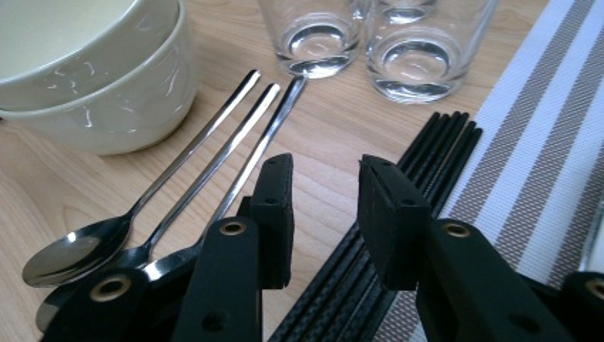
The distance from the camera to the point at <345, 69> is 0.22 m.
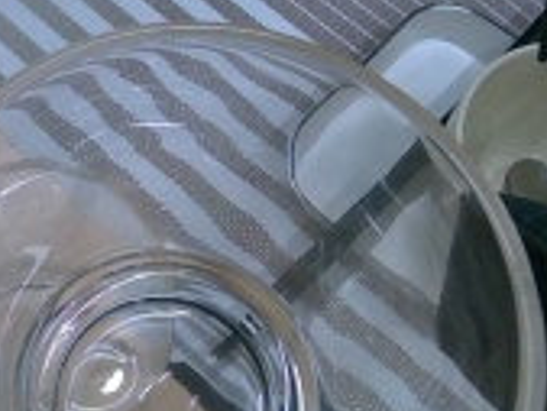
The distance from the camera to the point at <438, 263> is 0.09 m.
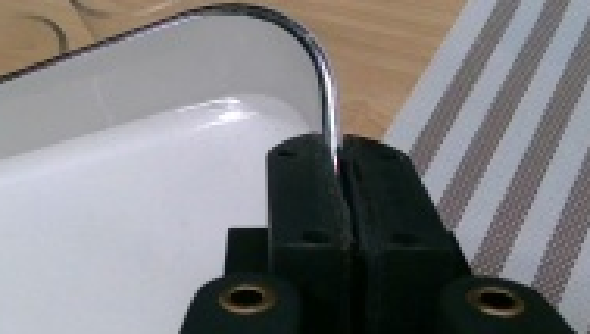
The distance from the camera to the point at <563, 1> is 0.35 m.
